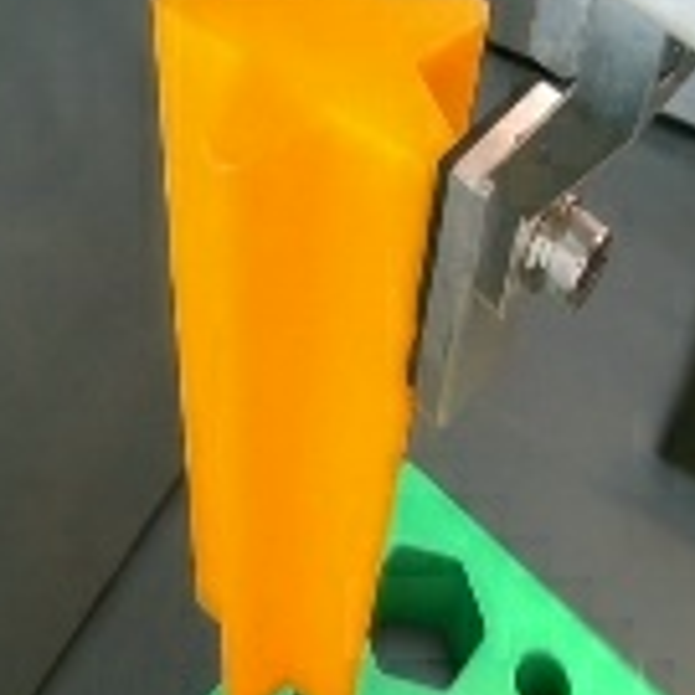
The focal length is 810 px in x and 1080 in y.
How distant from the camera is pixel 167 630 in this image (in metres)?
0.38

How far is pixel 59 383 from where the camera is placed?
0.38 meters

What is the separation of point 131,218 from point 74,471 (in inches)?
4.06

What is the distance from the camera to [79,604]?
374 millimetres

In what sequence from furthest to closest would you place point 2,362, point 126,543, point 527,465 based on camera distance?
point 527,465 > point 126,543 > point 2,362

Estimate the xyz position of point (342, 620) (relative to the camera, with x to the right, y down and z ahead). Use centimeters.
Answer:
(-0.1, 4.9, 19.0)

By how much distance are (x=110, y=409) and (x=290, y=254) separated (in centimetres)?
28.9

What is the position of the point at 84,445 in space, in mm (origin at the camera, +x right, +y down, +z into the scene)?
(-128, 36, 384)

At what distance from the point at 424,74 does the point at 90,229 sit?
0.30 meters

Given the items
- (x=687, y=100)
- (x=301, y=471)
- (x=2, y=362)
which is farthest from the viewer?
(x=687, y=100)

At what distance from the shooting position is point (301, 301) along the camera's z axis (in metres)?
0.14

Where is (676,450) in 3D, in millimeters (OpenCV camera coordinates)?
(176, 42, 442)

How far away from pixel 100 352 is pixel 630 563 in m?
0.28

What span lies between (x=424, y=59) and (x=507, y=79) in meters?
0.52

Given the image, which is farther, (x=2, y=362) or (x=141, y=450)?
(x=141, y=450)

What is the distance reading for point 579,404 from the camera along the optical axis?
468 millimetres

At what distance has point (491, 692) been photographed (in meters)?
0.32

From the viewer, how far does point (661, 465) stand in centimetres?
44.7

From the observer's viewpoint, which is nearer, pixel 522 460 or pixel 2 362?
pixel 2 362

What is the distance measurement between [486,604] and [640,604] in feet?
0.35

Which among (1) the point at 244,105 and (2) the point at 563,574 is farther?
(2) the point at 563,574

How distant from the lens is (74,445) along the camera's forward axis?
14.97 inches

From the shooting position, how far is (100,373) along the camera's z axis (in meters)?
0.39
